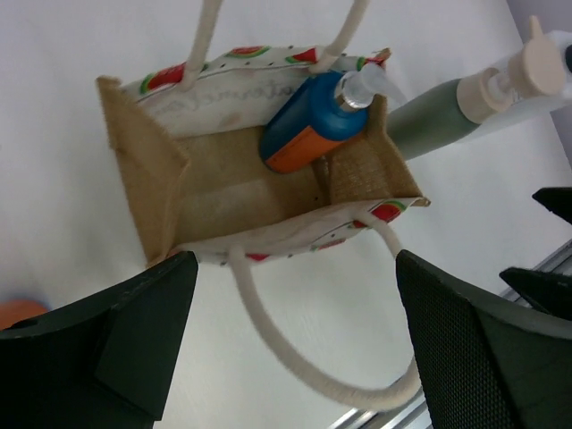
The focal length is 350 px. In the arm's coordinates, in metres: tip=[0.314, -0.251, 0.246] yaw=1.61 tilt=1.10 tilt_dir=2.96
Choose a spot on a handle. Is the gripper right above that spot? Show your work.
Handle: pixel (376, 399)
Where the gripper would land: (246, 266)
Error right in the image ~ 0.054 m
Error up in the image ~ -0.068 m
Image right, in the arm's axes = (cos(yaw), sin(yaw)) = (cos(1.61), sin(1.61)) = (-0.039, 0.999)
Image up, in the arm's axes = (-sin(yaw), cos(yaw)) = (-0.999, -0.039)
Move = error right * image right + error up * image up = 0.054 * (-0.039, 0.999) + (-0.068) * (-0.999, -0.039) = (0.066, 0.057) m
New position = tip + move = (0.314, -0.251) + (0.066, 0.057) = (0.380, -0.194) m
Distance to move = sqrt(0.066**2 + 0.057**2) = 0.087 m
Lined up (within 0.02 m)? 0.087 >= 0.02, so no
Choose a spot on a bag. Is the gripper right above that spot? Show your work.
Bag: pixel (185, 124)
Where the gripper would land: (246, 266)
Error right in the image ~ -0.035 m
Error up in the image ~ 0.133 m
Image right, in the arm's axes = (cos(yaw), sin(yaw)) = (cos(1.61), sin(1.61)) = (-0.039, 0.999)
Image up, in the arm's axes = (-sin(yaw), cos(yaw)) = (-0.999, -0.039)
Move = error right * image right + error up * image up = -0.035 * (-0.039, 0.999) + 0.133 * (-0.999, -0.039) = (-0.132, -0.040) m
New position = tip + move = (0.314, -0.251) + (-0.132, -0.040) = (0.182, -0.291) m
Distance to move = sqrt((-0.132)**2 + (-0.040)**2) = 0.138 m
Lined up (within 0.02 m)? 0.138 >= 0.02, so no
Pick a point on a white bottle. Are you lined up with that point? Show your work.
White bottle: pixel (523, 109)
Where the gripper would land: (246, 266)
Error right in the image ~ 0.324 m
Error up in the image ~ 0.181 m
Image right, in the arm's axes = (cos(yaw), sin(yaw)) = (cos(1.61), sin(1.61)) = (-0.039, 0.999)
Image up, in the arm's axes = (-sin(yaw), cos(yaw)) = (-0.999, -0.039)
Move = error right * image right + error up * image up = 0.324 * (-0.039, 0.999) + 0.181 * (-0.999, -0.039) = (-0.193, 0.317) m
New position = tip + move = (0.314, -0.251) + (-0.193, 0.317) = (0.121, 0.066) m
Distance to move = sqrt((-0.193)**2 + 0.317**2) = 0.371 m
Lined up (within 0.02 m)? 0.371 >= 0.02, so no
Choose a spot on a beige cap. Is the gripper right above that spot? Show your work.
Beige cap: pixel (537, 73)
Where the gripper would land: (246, 266)
Error right in the image ~ 0.214 m
Error up in the image ~ 0.150 m
Image right, in the arm's axes = (cos(yaw), sin(yaw)) = (cos(1.61), sin(1.61)) = (-0.039, 0.999)
Image up, in the arm's axes = (-sin(yaw), cos(yaw)) = (-0.999, -0.039)
Move = error right * image right + error up * image up = 0.214 * (-0.039, 0.999) + 0.150 * (-0.999, -0.039) = (-0.158, 0.208) m
New position = tip + move = (0.314, -0.251) + (-0.158, 0.208) = (0.156, -0.043) m
Distance to move = sqrt((-0.158)**2 + 0.208**2) = 0.261 m
Lined up (within 0.02 m)? 0.261 >= 0.02, so no
